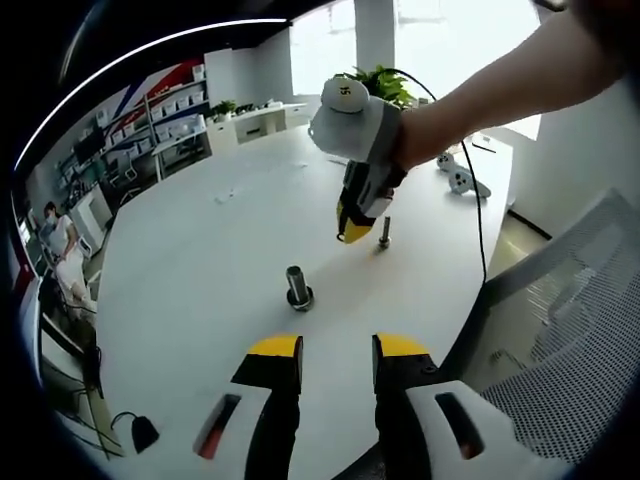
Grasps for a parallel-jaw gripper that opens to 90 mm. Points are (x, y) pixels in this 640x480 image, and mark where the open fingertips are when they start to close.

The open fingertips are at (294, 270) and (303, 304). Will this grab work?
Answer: Yes

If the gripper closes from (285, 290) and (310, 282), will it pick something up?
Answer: Yes

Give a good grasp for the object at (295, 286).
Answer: [[282, 292], [313, 283]]

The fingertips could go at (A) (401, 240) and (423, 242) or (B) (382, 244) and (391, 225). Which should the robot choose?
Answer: B

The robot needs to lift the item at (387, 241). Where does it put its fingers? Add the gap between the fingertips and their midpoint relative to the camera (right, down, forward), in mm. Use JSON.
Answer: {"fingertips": [[372, 232], [398, 235]], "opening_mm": 45, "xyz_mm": [85, -15, 340]}

